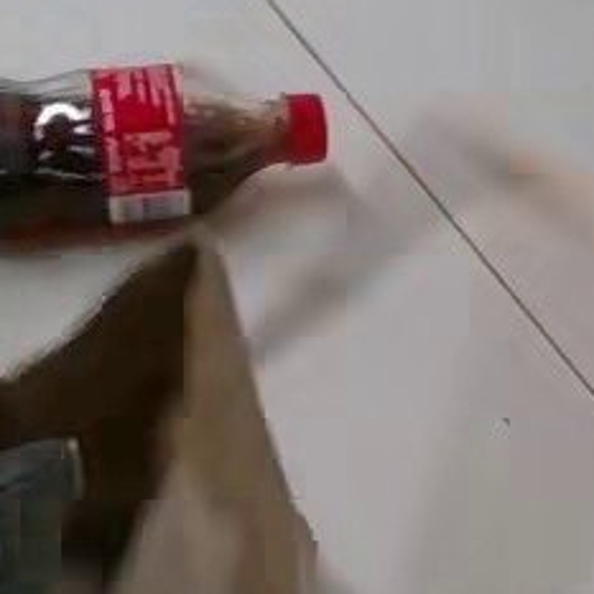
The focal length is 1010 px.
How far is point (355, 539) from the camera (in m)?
0.320
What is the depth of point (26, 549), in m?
0.087
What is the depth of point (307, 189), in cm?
42.6
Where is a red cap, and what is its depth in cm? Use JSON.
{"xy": [309, 128], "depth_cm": 40.6}
